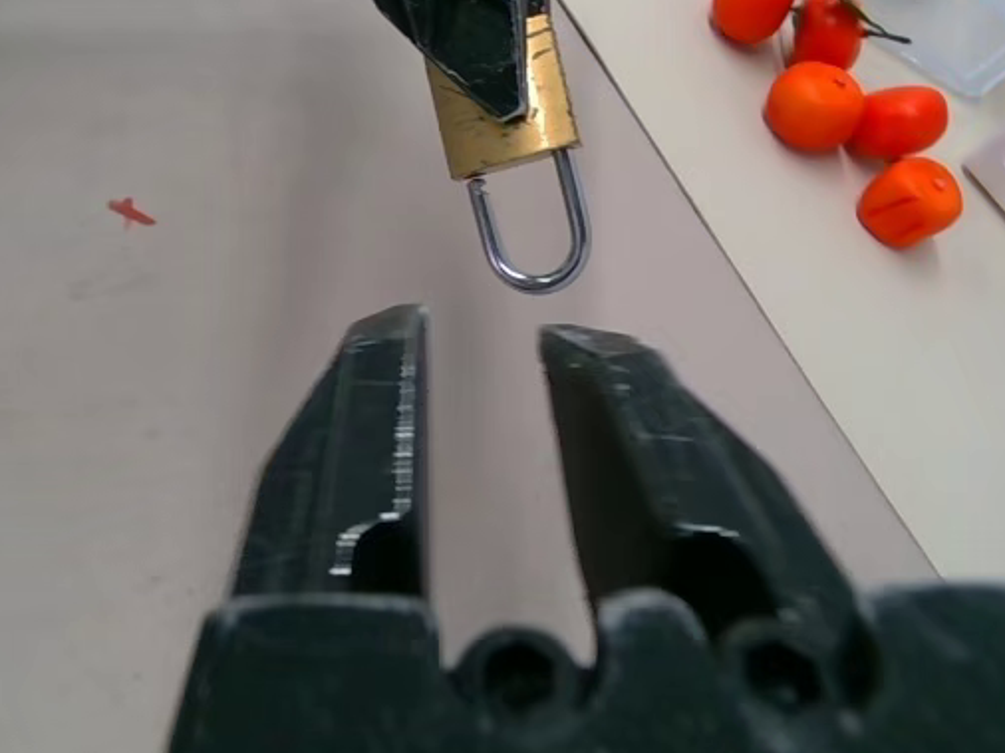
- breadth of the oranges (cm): 4.0
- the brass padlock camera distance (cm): 13.0
